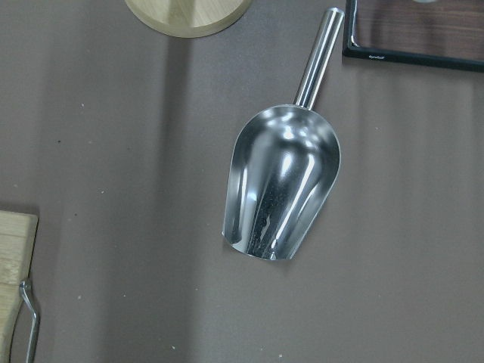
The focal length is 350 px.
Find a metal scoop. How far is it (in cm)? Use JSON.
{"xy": [283, 190], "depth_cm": 32.6}
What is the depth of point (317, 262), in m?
0.348
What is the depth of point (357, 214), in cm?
35.3
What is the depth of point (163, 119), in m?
0.357
